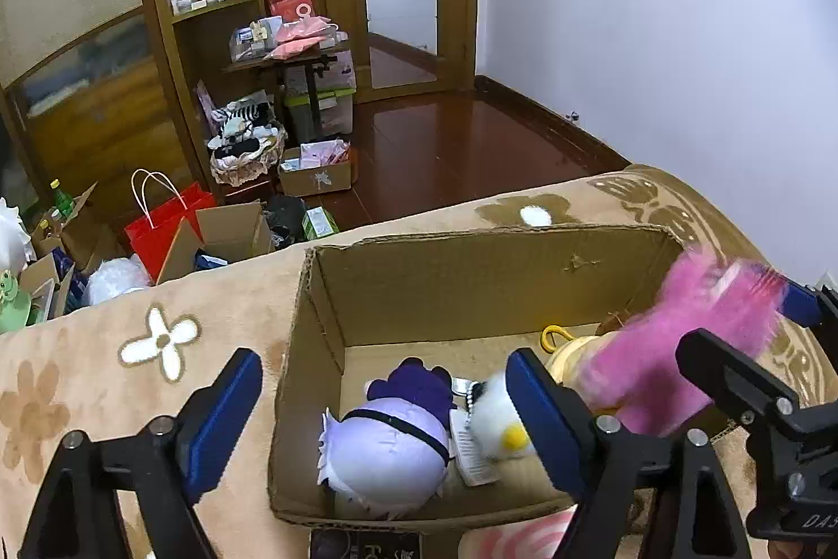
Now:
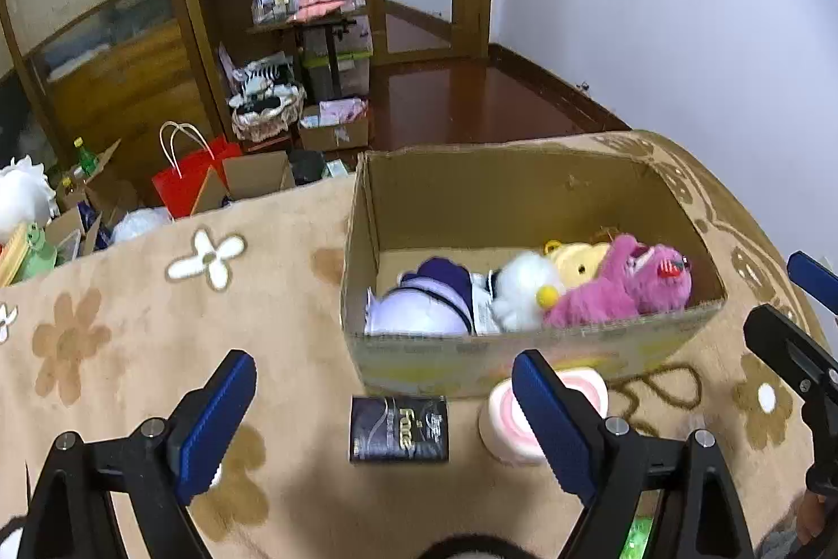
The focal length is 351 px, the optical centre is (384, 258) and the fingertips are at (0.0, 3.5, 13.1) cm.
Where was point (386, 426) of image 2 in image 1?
out of view
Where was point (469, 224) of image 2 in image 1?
[452, 316]
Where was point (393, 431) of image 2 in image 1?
out of view
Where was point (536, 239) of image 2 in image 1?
[534, 324]
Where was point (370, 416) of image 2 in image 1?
[332, 550]
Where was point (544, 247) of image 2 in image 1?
[542, 333]
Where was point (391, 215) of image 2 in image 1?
[354, 310]
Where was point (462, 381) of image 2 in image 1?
[434, 527]
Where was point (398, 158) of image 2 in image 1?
[355, 250]
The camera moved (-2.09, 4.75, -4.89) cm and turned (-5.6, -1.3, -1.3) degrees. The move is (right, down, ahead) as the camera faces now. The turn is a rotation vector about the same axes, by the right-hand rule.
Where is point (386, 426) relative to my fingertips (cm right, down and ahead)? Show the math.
In image 1: out of view, so can't triangulate
Depth: about 20.4 cm
Right of the camera: about 0.1 cm
Down from the camera: about 10.6 cm
From the fingertips = (right, down, depth) - fingertips = (0.1, 10.6, 20.4) - (0.0, 3.5, 13.1) = (0.1, 7.1, 7.3) cm
Between the fingers? no
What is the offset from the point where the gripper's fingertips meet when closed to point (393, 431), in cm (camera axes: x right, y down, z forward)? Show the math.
In image 1: out of view, so can't triangulate
Depth: about 20.2 cm
Right of the camera: about 0.5 cm
Down from the camera: about 10.9 cm
From the fingertips = (right, down, depth) - fingertips = (0.5, 10.9, 20.2) - (0.0, 3.5, 13.1) = (0.5, 7.4, 7.1) cm
Between the fingers? no
